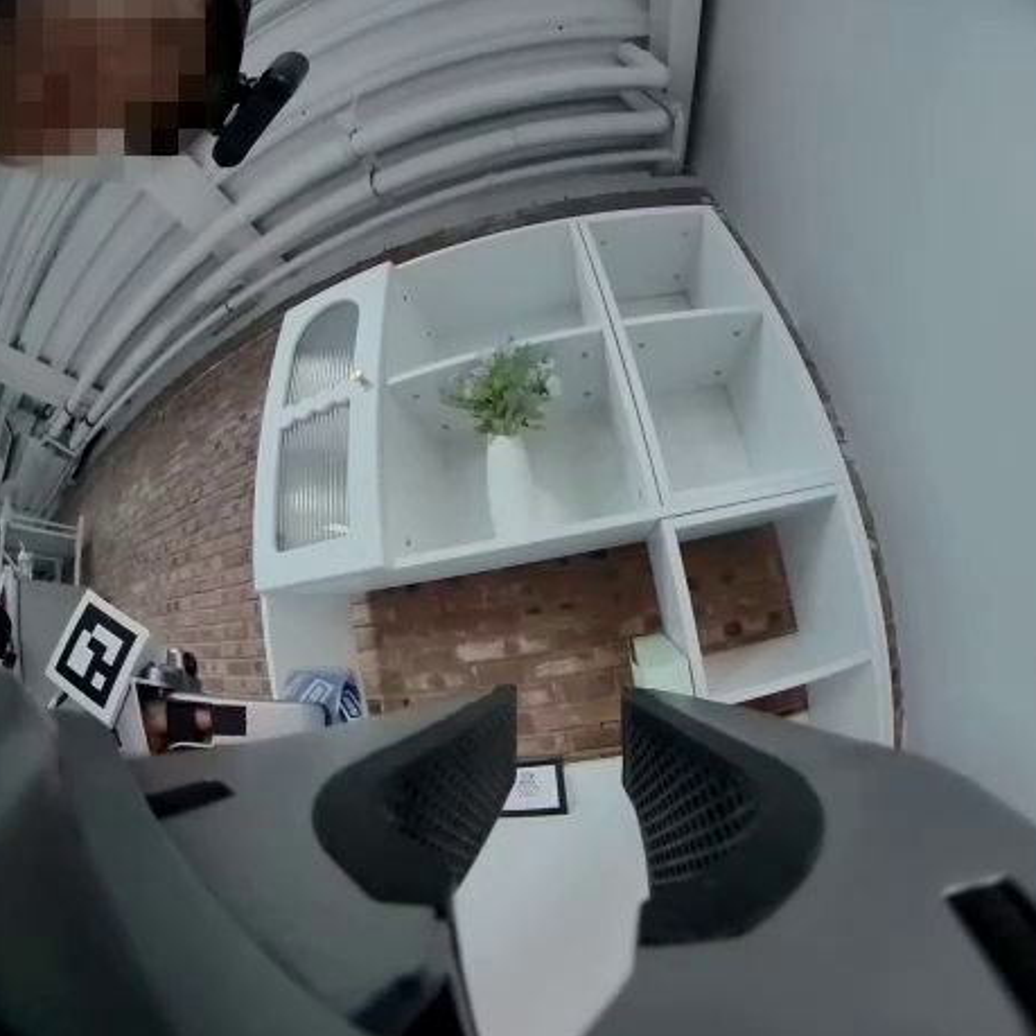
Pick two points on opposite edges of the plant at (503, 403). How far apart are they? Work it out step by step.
Physical span ≈ 13.9 cm
Opposite edges: (487, 352), (514, 434)
Span in the image = √((514 - 487)² + (434 - 352)²) = 86 px
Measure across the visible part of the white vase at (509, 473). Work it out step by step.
Physical span ≈ 16.8 cm
Opposite edges: (505, 437), (516, 536)
Span in the image = √((516 - 505)² + (536 - 437)²) = 100 px
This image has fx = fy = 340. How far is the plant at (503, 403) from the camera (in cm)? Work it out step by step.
Depth = focal length × physical span / span in the image = 340 × 13.9 / 86 = 55.0 cm
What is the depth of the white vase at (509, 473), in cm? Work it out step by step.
Depth = focal length × physical span / span in the image = 340 × 16.8 / 100 = 57.1 cm
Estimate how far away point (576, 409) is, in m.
0.75
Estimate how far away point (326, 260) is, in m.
1.08
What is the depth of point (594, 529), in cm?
46.4
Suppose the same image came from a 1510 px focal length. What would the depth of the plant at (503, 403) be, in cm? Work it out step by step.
Depth = focal length × physical span / span in the image = 1510 × 13.9 / 86 = 244.1 cm
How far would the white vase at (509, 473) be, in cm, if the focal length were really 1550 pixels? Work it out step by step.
Depth = focal length × physical span / span in the image = 1550 × 16.8 / 100 = 260.4 cm
